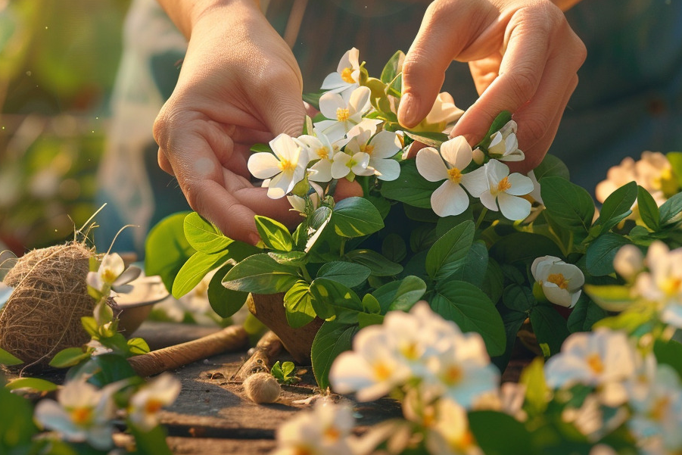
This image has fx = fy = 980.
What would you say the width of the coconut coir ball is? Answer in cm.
7.3 centimeters

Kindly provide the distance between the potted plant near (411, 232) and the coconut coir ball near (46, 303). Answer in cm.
26.4 centimeters

